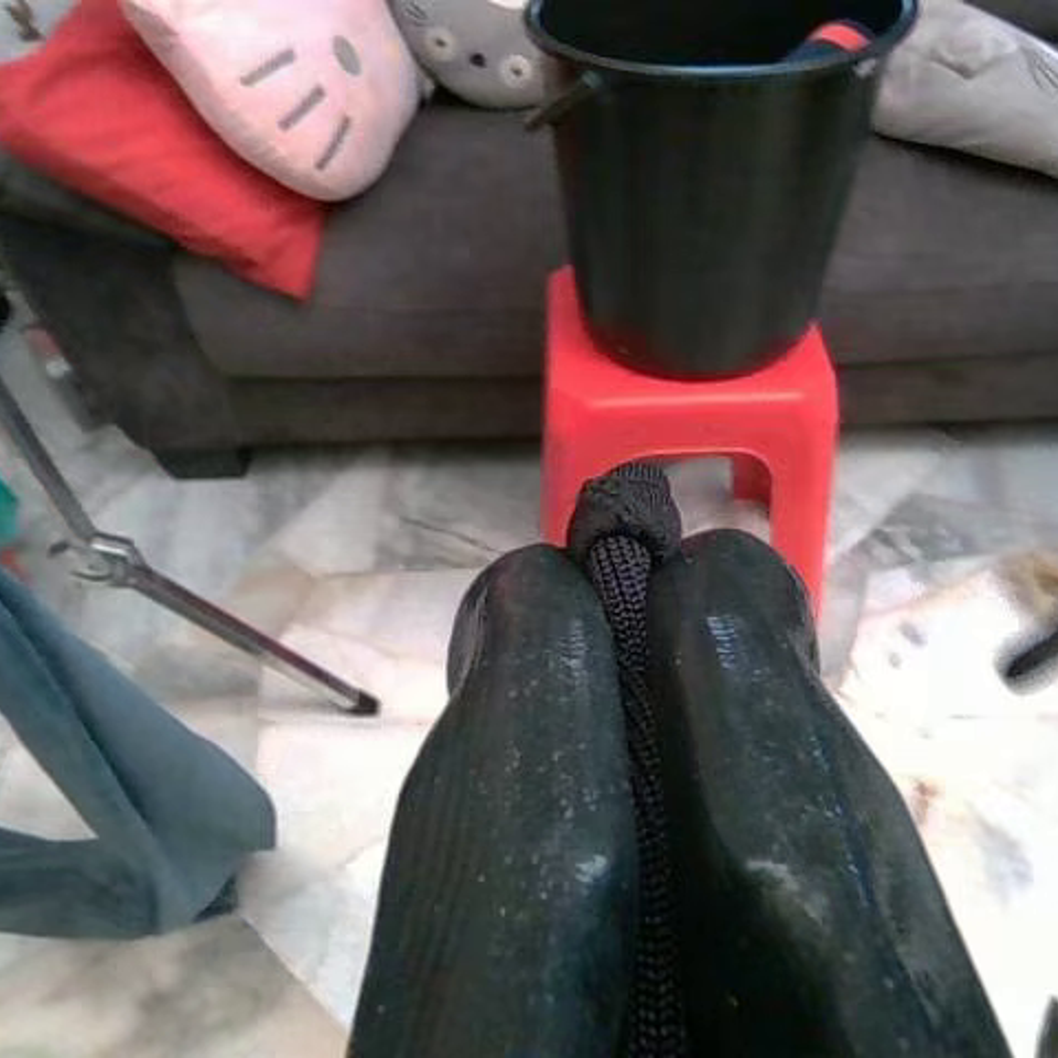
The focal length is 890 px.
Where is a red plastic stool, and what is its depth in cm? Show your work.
Pixel: (772, 419)
Opposite edges: (546, 404), (832, 470)
Size in the image = sqrt((832 - 546)**2 + (470 - 404)**2) = 294 px
Physical size ~ 28.0 cm
Distance from the camera = focal length * physical size / size in the image = 890 * 28.0 / 294 = 84.8 cm
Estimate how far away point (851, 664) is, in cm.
104.3
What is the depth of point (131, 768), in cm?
56.3
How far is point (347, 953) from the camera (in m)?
0.839
